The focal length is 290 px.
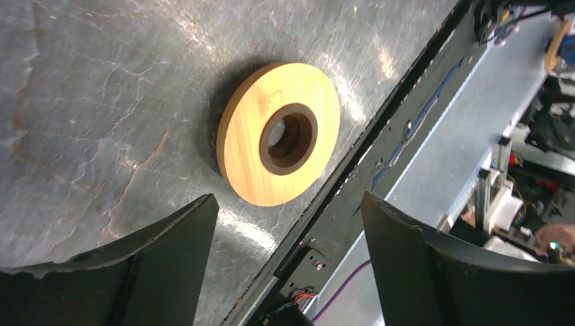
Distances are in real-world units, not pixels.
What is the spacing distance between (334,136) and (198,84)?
0.434 feet

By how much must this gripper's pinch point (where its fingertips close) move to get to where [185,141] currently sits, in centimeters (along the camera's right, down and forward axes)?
(-7.4, -3.4, 5.9)

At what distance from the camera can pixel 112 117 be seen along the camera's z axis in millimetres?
172

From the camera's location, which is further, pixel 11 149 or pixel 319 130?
pixel 319 130

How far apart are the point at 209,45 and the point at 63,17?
0.077m

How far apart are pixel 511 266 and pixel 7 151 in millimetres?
210

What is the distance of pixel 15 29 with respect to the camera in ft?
0.436

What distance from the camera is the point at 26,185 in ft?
0.515

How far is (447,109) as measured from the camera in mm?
487

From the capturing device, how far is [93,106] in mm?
163

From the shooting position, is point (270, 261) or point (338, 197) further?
point (338, 197)

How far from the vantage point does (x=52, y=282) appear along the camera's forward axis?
0.154 ft

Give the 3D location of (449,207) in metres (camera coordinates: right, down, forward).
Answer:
(0.391, 0.109, 0.724)

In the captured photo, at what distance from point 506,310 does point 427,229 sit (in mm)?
45

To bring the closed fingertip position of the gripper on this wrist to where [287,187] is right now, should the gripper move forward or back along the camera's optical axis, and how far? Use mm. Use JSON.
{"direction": "forward", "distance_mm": 109}

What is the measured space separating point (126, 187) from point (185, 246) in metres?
0.114

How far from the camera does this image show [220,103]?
215 mm

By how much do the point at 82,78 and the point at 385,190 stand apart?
39.2cm

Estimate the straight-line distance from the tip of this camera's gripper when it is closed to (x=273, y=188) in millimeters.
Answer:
99

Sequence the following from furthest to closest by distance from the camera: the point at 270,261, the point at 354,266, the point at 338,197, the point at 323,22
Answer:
the point at 354,266, the point at 338,197, the point at 270,261, the point at 323,22

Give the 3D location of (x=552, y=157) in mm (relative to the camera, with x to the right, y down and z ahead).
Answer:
(3195, -78, 3550)

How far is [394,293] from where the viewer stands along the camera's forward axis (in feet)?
0.339

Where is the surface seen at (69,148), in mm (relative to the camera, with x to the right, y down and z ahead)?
(-125, -9, 163)

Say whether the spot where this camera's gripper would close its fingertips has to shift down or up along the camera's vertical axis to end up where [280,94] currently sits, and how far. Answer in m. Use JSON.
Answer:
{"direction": "up", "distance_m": 0.069}

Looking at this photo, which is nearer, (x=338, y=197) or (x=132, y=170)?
(x=132, y=170)

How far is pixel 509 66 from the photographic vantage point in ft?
2.050

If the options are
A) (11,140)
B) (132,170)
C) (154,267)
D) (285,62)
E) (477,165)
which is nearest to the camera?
(154,267)
